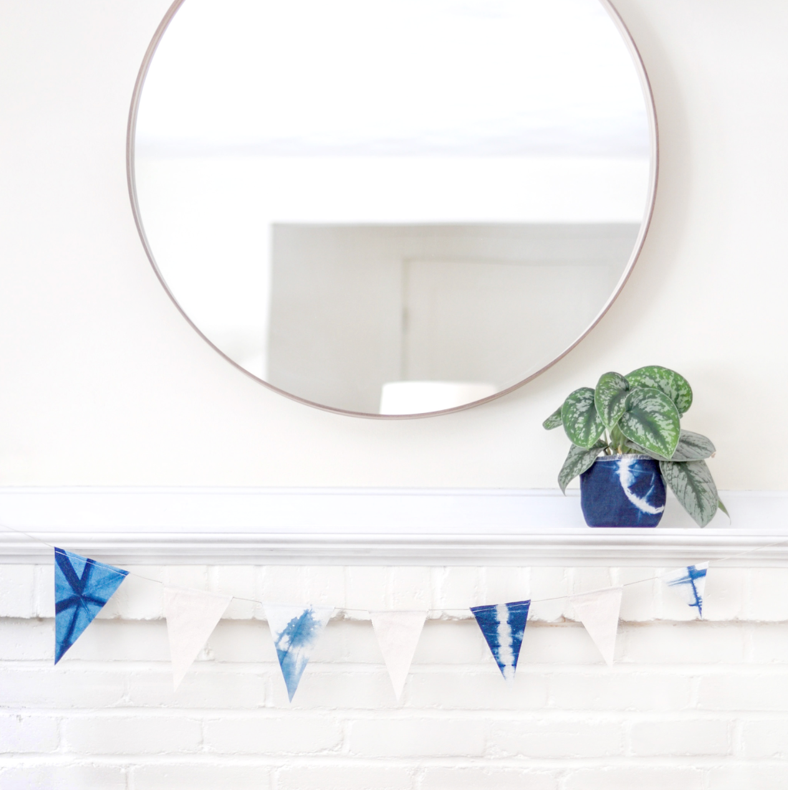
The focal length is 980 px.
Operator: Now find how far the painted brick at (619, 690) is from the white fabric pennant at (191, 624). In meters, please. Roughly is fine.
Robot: ~0.7 m
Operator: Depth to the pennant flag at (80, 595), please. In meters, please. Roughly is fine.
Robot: ~1.4 m
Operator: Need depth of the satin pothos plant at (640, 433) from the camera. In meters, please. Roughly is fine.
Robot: ~1.3 m
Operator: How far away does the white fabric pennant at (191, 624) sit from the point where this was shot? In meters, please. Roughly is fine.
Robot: ~1.4 m
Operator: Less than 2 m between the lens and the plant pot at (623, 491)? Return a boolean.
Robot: True
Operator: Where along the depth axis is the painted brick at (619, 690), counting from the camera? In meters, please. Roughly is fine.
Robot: ~1.5 m
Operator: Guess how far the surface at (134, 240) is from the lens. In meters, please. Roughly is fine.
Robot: ~1.6 m
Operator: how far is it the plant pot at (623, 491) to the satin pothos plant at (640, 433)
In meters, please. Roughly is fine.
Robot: ~0.1 m
